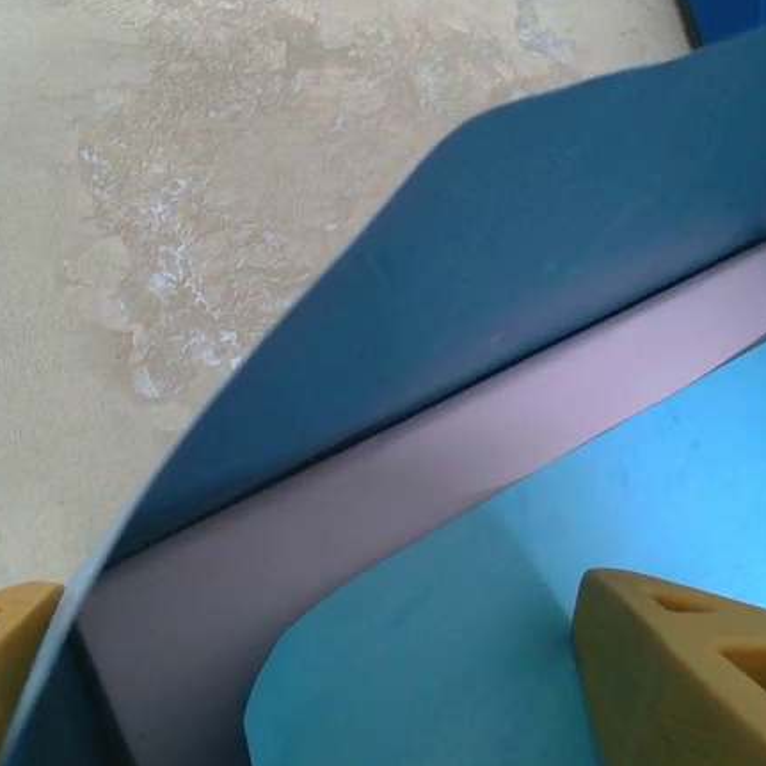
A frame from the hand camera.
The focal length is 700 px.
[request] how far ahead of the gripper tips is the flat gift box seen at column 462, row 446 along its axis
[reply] 1.7cm
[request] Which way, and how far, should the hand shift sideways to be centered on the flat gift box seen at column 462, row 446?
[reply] right: 2.1cm
